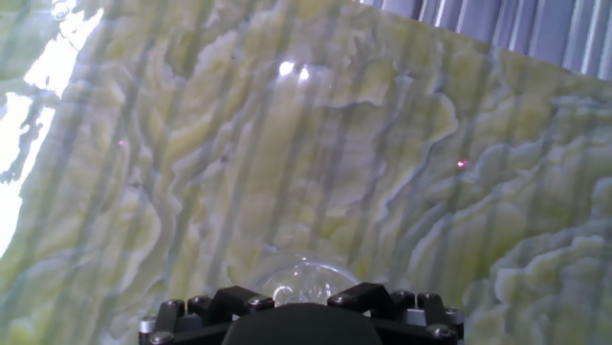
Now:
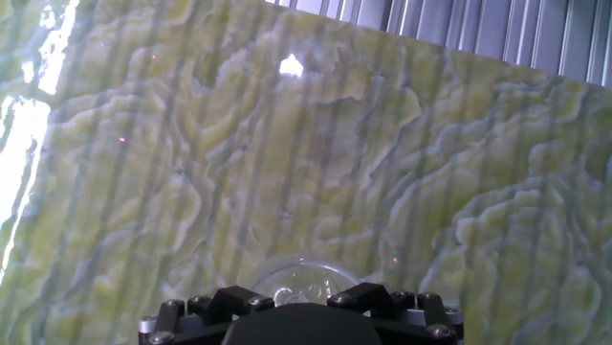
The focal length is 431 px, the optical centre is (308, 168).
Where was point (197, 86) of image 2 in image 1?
[169, 75]
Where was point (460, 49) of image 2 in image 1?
[511, 49]
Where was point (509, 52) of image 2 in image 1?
[573, 58]
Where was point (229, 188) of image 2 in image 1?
[201, 211]
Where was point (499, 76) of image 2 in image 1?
[559, 87]
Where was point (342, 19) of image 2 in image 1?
[363, 2]
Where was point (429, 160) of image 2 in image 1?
[465, 190]
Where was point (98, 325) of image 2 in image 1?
out of view
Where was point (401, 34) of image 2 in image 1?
[437, 26]
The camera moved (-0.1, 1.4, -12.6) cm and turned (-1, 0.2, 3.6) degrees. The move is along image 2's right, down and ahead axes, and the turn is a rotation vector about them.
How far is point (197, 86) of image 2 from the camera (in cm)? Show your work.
In image 1: (169, 75)
Lens distortion: small
Without the rotation = (169, 75) rotated by (1, -0.2, -3.6) degrees = (161, 76)
Disparity in x = 161 - 197 = -36 px
Pixels from centre = 161 - 308 = -147 px
Depth = (focal length * move right - pixels from centre * move ahead) / disparity = (431 * (-0.1) - (-147) * (-12.6)) / (-36) = (-43.1 - 1852.2) / (-36) = -1895.3 / (-36) = 52.6 cm
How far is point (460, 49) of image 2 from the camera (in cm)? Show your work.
In image 1: (511, 49)
Lens distortion: small
Without the rotation = (511, 49) rotated by (1, -0.2, -3.6) degrees = (502, 29)
Disparity in x = 502 - 460 = 42 px
Pixels from centre = 502 - 308 = 194 px
Depth = (focal length * move right - pixels from centre * move ahead) / disparity = (431 * (-0.1) - 194 * (-12.6)) / 42 = (-43.1 - (-2444.4)) / 42 = 2401.3 / 42 = 57.2 cm
